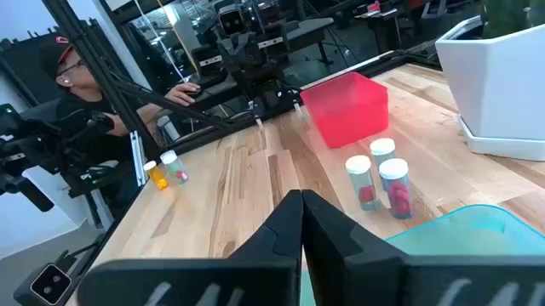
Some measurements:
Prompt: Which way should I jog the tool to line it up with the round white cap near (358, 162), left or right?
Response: right

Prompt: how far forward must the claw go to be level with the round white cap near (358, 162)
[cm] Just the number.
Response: 18.2

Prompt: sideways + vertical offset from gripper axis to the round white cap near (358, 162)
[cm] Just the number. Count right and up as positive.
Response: 7.6, -5.9

